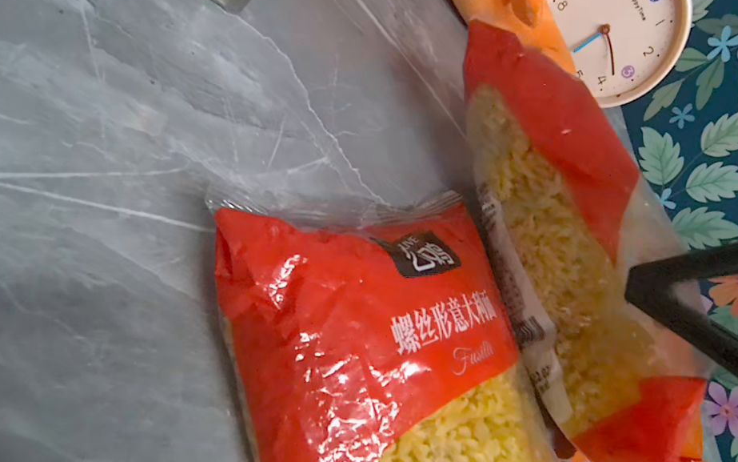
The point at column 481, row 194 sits 29.4 centimetres from the camera.
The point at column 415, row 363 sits 19.6 centimetres from the camera.
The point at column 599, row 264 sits 25.0 centimetres from the camera.
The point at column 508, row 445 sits 21.8 centimetres from the camera.
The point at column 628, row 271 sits 24.3 centimetres from the camera.
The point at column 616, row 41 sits 48.5 centimetres from the camera.
